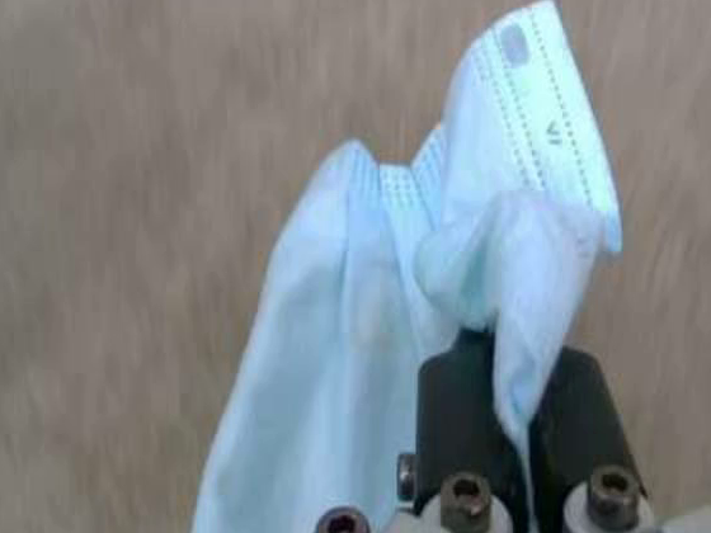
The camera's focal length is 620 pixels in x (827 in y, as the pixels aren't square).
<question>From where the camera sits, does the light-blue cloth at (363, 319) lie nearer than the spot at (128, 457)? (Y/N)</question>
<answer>Y.</answer>
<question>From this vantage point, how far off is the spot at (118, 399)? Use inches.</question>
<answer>7.3 in.</answer>
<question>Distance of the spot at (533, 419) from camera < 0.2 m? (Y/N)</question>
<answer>Y.</answer>
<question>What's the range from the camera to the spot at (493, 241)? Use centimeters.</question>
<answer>11.3 cm.</answer>
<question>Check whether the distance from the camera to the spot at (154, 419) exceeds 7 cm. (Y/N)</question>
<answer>Y.</answer>
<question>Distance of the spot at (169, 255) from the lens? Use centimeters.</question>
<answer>20.0 cm.</answer>
